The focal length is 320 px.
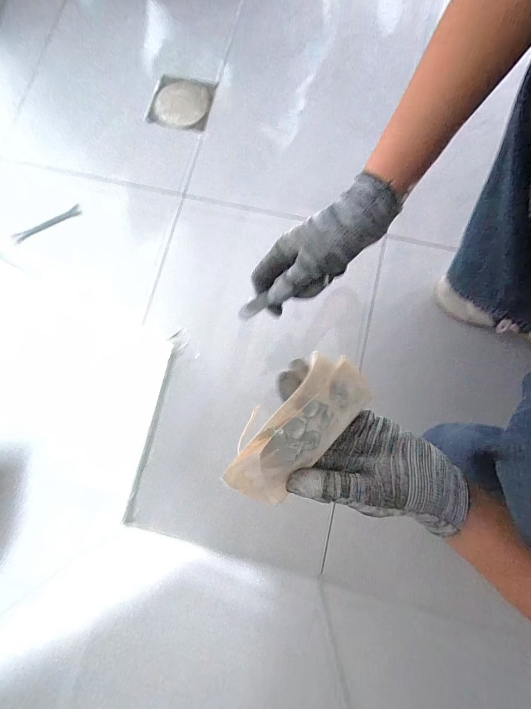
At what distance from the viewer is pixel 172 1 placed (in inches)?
33.05

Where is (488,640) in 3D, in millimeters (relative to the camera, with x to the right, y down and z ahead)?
(306, 390, 434)

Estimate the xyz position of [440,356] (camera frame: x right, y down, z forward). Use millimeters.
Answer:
(330, 5, 598)

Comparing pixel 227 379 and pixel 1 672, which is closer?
pixel 1 672

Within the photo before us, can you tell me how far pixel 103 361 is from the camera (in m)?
0.549

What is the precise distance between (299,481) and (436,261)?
536mm

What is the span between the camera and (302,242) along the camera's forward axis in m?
0.271

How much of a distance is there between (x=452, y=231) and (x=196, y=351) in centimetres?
50.8

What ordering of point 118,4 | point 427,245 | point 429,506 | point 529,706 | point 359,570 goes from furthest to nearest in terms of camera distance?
1. point 118,4
2. point 427,245
3. point 359,570
4. point 529,706
5. point 429,506

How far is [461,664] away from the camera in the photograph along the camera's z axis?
0.403 meters

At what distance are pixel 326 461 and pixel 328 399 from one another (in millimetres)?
55

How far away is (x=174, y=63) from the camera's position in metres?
1.020

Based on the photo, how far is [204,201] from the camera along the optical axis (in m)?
0.619

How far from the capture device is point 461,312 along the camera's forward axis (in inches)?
21.57

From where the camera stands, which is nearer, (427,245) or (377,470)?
(377,470)

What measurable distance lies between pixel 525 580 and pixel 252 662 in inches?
10.31

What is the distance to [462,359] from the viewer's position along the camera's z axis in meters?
0.584

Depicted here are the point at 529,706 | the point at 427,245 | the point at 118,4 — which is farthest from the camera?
the point at 118,4

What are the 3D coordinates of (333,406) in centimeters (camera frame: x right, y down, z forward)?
(5.2, 3.9, 24.1)

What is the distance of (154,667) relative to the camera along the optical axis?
0.950 feet

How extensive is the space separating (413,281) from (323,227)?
1.374 ft

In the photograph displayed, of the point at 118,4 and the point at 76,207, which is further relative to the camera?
the point at 118,4

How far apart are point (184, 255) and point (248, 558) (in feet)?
1.775
